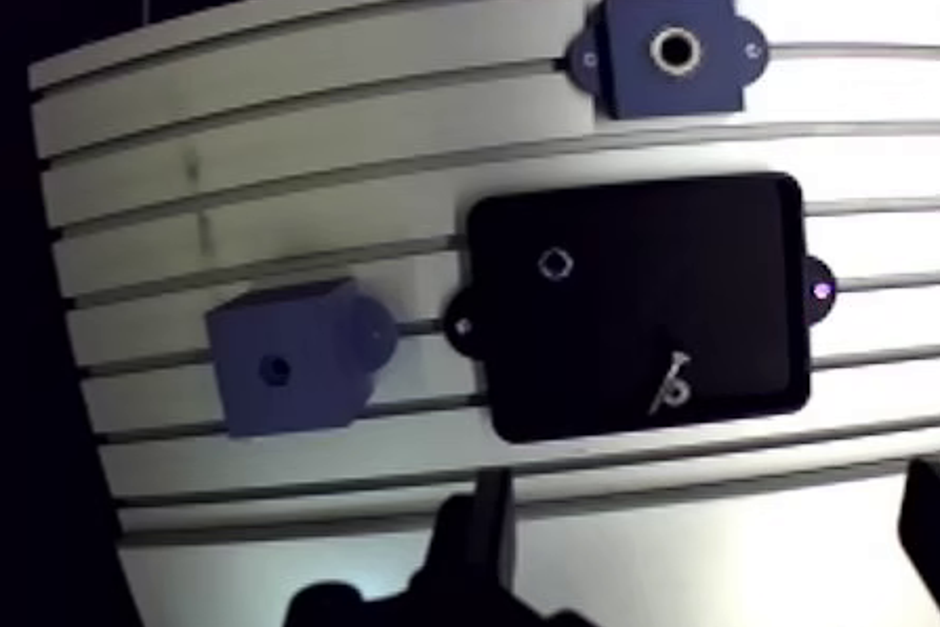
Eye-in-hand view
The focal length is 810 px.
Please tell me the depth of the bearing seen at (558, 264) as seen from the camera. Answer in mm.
Around 474 millimetres.
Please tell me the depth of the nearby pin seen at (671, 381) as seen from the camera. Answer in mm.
Around 495 millimetres.
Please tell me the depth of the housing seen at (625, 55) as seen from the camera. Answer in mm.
Around 428 millimetres.
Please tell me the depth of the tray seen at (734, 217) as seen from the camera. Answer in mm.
Around 471 millimetres.
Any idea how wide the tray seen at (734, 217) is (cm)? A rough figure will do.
Around 15 centimetres.
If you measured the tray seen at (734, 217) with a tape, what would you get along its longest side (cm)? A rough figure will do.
Around 23 centimetres.
